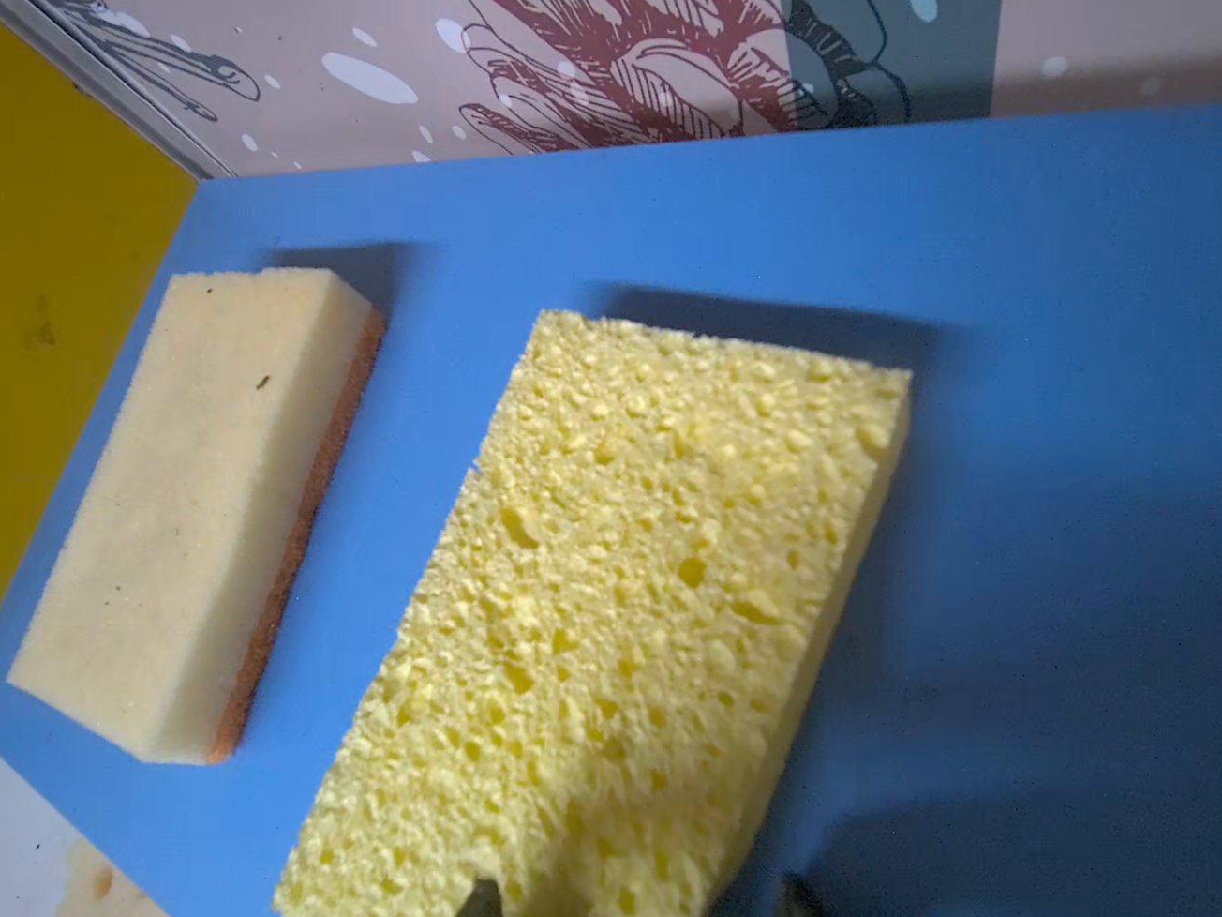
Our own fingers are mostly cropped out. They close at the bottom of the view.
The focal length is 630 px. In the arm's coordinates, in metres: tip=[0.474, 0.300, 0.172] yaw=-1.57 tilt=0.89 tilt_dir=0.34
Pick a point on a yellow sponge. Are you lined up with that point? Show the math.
Yellow sponge: at (563, 754)
Going straight down, the gripper lands at: (632, 909)
Offset right in the picture ≈ -0.007 m
Offset up in the picture ≈ 0.021 m
Picture right, in the arm's axes = (cos(yaw), sin(yaw)) = (cos(-1.57), sin(-1.57)) = (0.001, -1.000)
Picture up, in the arm's axes = (-sin(yaw), cos(yaw)) = (1.000, 0.001)
Move = offset right × picture right + offset up × picture up = -0.007 × (0.001, -1.000) + 0.021 × (1.000, 0.001) = (0.021, 0.007) m
Goal = tip + move = (0.474, 0.300) + (0.021, 0.007) = (0.495, 0.307) m
Distance to move = √(0.021² + 0.007²) = 0.022 m
Lined up (within 0.02 m)? 0.022 ≥ 0.02, so no
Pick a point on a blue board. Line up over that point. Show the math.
Blue board: at (1157, 817)
Going straight down, the gripper lands at: (632, 909)
Offset right in the picture ≈ 0.071 m
Offset up in the picture ≈ 0.012 m
Picture right, in the arm's axes = (cos(yaw), sin(yaw)) = (cos(-1.57), sin(-1.57)) = (0.001, -1.000)
Picture up, in the arm's axes = (-sin(yaw), cos(yaw)) = (1.000, 0.001)
Move = offset right × picture right + offset up × picture up = 0.071 × (0.001, -1.000) + 0.012 × (1.000, 0.001) = (0.012, -0.071) m
Goal = tip + move = (0.474, 0.300) + (0.012, -0.071) = (0.486, 0.229) m
Distance to move = √(0.012² + (-0.071)²) = 0.072 m
Lined up already (within 0.02 m)? 0.072 ≥ 0.02, so no
